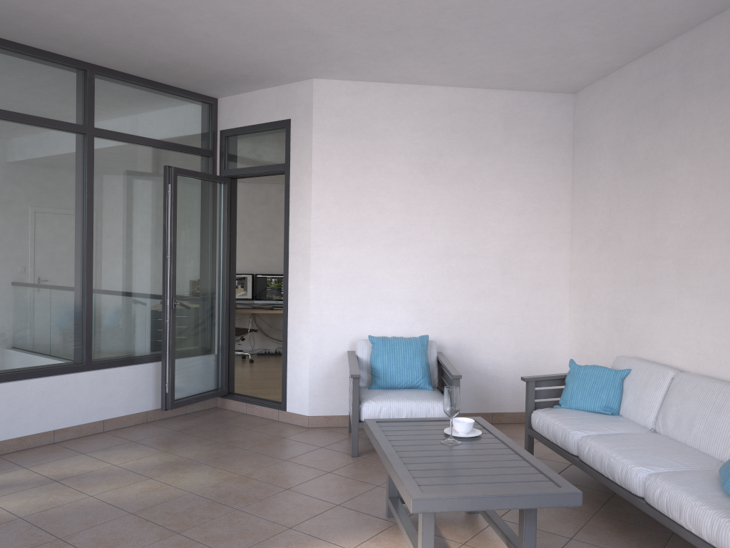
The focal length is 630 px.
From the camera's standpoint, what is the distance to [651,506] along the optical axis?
9.94 feet

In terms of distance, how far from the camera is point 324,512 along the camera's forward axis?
3.50 meters

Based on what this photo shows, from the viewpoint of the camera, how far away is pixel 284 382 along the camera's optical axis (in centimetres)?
543

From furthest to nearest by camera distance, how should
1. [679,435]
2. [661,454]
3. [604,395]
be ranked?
1. [604,395]
2. [679,435]
3. [661,454]

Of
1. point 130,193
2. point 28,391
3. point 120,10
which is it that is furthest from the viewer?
point 130,193

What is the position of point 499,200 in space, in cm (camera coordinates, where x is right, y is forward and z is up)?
(117, 548, 64)

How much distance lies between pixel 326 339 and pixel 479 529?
231 centimetres

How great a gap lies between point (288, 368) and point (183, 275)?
120 centimetres

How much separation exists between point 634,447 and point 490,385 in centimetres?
211

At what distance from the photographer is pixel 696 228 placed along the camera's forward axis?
393 cm

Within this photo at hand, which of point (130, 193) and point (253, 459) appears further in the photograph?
point (130, 193)

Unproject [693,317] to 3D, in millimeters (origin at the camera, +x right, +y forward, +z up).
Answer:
(2054, 3955, -270)

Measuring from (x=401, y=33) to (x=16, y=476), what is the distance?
3767 mm

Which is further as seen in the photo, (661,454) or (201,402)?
(201,402)

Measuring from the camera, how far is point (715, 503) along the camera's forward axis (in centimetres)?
266

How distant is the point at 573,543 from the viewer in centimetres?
317

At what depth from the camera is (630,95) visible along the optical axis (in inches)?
184

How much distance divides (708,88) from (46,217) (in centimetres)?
459

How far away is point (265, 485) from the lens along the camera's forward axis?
12.8 feet

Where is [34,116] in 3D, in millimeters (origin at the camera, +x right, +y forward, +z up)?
(-2394, 4581, 1139)

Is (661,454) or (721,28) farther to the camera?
(721,28)

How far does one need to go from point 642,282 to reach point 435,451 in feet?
7.53

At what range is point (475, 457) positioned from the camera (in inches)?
119
